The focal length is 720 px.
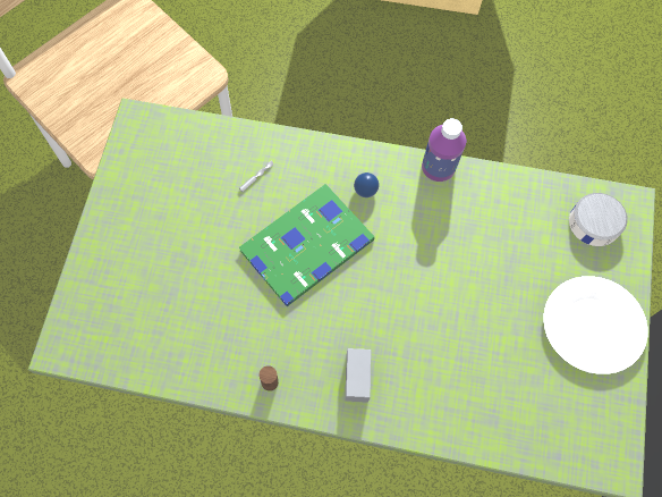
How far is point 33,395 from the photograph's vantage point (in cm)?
193.3

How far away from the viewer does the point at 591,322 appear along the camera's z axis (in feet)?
3.820

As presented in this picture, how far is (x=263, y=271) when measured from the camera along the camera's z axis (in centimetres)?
117.1

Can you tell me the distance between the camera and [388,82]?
2360 millimetres

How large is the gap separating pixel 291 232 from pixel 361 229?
0.116m

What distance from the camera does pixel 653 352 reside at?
1756 millimetres

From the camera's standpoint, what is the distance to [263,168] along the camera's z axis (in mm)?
1250

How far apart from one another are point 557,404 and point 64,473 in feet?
4.402

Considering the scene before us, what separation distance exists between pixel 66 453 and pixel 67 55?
105.1 centimetres

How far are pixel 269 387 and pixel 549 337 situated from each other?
445mm

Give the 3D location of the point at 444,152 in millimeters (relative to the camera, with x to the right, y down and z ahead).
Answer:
(183, -154, 1176)

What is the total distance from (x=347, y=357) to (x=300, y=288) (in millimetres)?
142

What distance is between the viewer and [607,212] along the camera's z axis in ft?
3.956

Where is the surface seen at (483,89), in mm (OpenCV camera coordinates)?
(488, -511, 2358)

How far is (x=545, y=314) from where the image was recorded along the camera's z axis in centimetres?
115.6

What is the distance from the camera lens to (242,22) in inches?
96.08

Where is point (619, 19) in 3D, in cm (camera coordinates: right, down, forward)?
(95.5, -75.7, 247.6)
